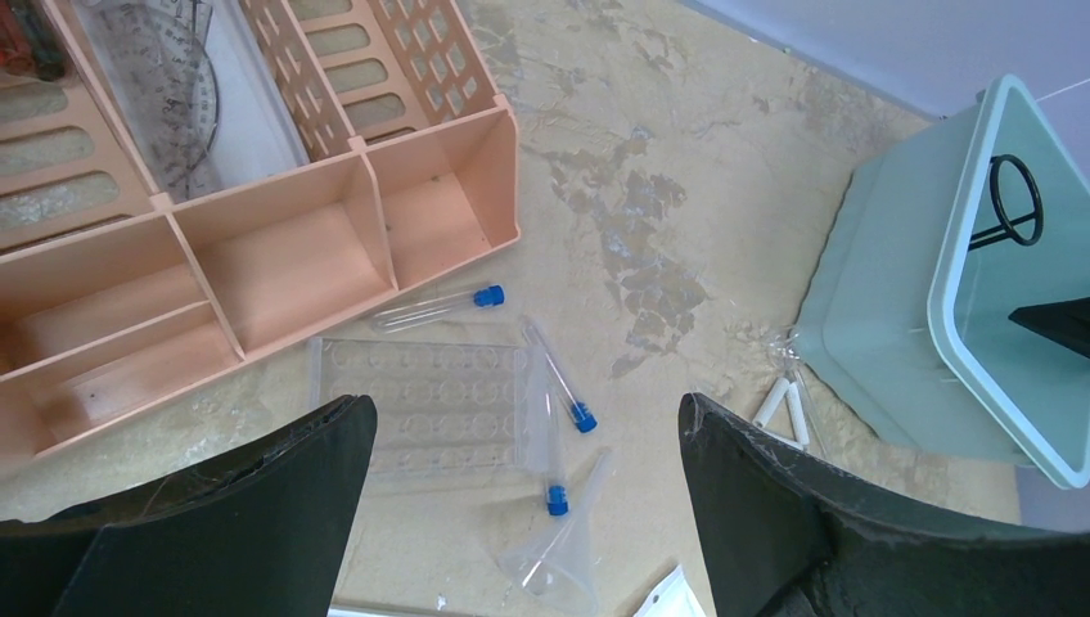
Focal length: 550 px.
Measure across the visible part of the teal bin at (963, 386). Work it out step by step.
True size ~ 28.9 cm
Edges: (943, 121), (943, 453)
Apparent size = 453 - 121 = 332 px
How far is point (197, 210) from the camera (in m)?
0.22
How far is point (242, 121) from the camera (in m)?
0.27
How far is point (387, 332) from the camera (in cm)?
32.6
